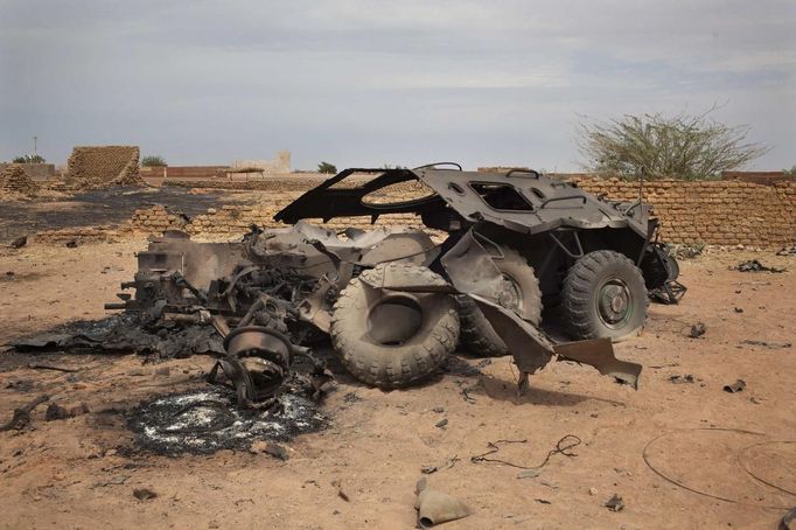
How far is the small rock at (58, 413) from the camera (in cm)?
559.4
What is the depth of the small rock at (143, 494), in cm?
443.8
